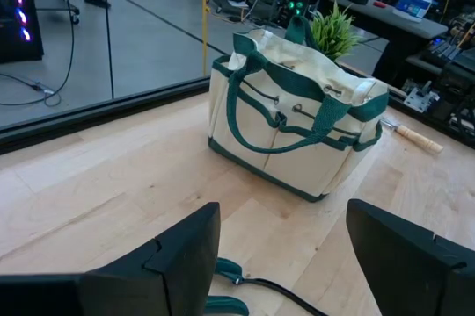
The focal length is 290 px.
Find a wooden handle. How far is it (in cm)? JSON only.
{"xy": [418, 140], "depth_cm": 57.1}
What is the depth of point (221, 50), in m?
3.197
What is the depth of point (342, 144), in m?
0.285
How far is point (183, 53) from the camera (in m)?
2.860
